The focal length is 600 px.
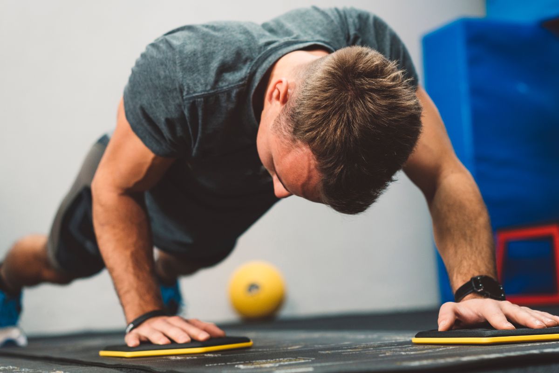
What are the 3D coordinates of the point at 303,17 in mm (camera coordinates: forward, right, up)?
(1341, 54, 381)

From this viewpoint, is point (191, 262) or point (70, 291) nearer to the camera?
point (191, 262)

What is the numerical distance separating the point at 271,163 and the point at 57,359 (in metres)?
0.68

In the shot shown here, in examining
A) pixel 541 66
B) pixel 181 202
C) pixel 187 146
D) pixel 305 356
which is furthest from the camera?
pixel 541 66

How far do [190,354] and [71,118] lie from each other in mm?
2310

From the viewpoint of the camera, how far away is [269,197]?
1506 millimetres

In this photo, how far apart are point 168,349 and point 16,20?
2493 millimetres

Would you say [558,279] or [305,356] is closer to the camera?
[305,356]

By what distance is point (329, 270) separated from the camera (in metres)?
3.68

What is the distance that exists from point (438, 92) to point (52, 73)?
2.30 m

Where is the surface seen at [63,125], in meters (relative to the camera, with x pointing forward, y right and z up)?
(3.12, -1.13, 0.32)

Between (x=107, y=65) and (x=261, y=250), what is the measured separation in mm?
1342

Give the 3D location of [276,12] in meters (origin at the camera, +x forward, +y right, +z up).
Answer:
(3.68, -0.02, 1.07)

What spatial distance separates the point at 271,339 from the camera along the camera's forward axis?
1.63 m

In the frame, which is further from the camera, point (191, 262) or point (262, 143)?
point (191, 262)

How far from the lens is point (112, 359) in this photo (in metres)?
1.16

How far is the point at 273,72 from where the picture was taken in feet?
3.78

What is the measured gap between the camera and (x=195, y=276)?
10.9ft

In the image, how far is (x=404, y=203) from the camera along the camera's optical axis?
397 centimetres

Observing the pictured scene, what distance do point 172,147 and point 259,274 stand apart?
79.7 inches

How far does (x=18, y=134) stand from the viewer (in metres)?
3.01

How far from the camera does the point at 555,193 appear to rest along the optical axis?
3830 mm

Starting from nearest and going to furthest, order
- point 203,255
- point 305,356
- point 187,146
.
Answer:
point 305,356, point 187,146, point 203,255
